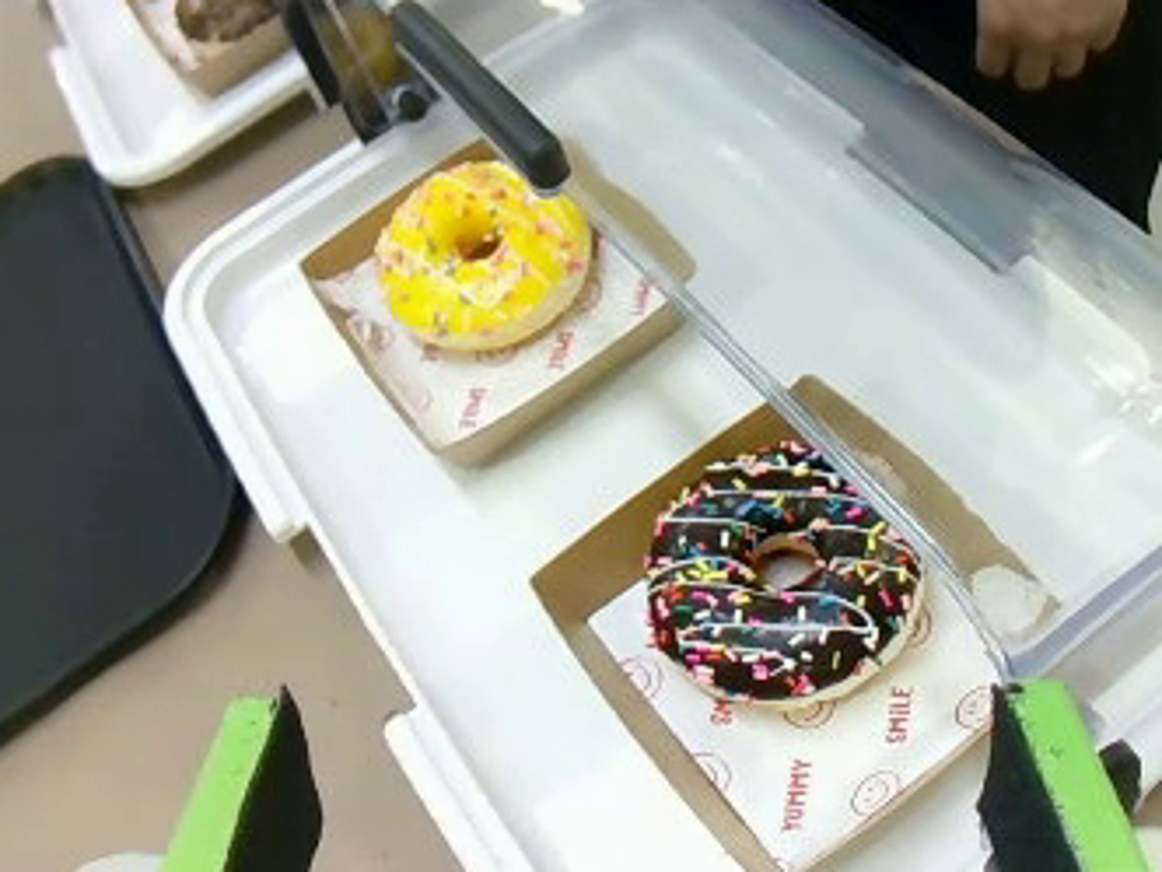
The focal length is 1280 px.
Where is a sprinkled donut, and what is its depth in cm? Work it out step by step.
Position in the image: (803, 642)
Edge pixels: (690, 670), (864, 497)
Span in the image = √((864 - 690)² + (670 - 497)²) = 245 px
Real span ≈ 8.2 cm
Depth = focal length · real span / span in the image = 1280 · 8.2 / 245 = 42.8 cm
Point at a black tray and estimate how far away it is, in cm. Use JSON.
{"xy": [1, 474], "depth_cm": 56.5}
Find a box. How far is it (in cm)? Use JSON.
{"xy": [467, 404], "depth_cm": 50.8}
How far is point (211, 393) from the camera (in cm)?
51.9
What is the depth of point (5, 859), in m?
0.453
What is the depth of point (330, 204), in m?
0.577
